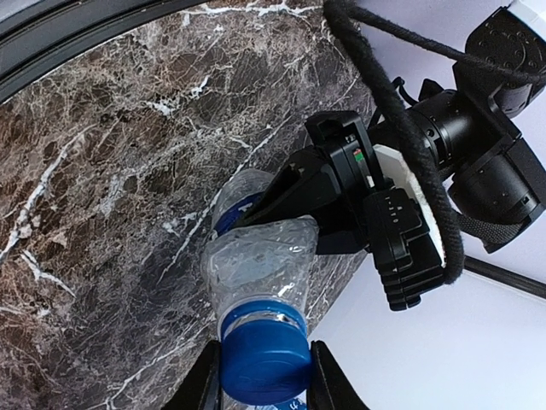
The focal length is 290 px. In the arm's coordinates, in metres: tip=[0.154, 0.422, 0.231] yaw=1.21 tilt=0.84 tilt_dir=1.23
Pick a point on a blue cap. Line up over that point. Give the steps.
Blue cap: at (266, 354)
Spot straight below the gripper: (265, 354)
Gap right in the image ≈ -0.007 m
Gap up in the image ≈ 0.013 m
Image right, in the arm's axes = (cos(yaw), sin(yaw)) = (cos(1.21), sin(1.21)) = (0.353, 0.936)
Image up, in the arm's axes = (-sin(yaw), cos(yaw)) = (-0.936, 0.353)
Move = gap right * image right + gap up * image up = -0.007 * (0.353, 0.936) + 0.013 * (-0.936, 0.353) = (-0.015, -0.002) m
Target = tip + move = (0.154, 0.422) + (-0.015, -0.002) = (0.139, 0.420) m
Distance to move = sqrt((-0.015)^2 + (-0.002)^2) = 0.015 m
Already lined up (within 0.02 m)? 0.015 < 0.02, so yes
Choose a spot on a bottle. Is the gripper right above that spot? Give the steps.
Bottle: at (254, 266)
Spot straight below the gripper: (265, 354)
Gap right in the image ≈ 0.028 m, ignoring height (the point only appears left of the landing spot because of the viewpoint)
Gap up in the image ≈ 0.007 m
Image right, in the arm's axes = (cos(yaw), sin(yaw)) = (cos(1.21), sin(1.21)) = (0.353, 0.936)
Image up, in the arm's axes = (-sin(yaw), cos(yaw)) = (-0.936, 0.353)
Move = gap right * image right + gap up * image up = 0.028 * (0.353, 0.936) + 0.007 * (-0.936, 0.353) = (0.003, 0.029) m
Target = tip + move = (0.154, 0.422) + (0.003, 0.029) = (0.157, 0.451) m
Distance to move = sqrt(0.003^2 + 0.029^2) = 0.029 m
Lined up (within 0.02 m)? 0.029 >= 0.02, so no
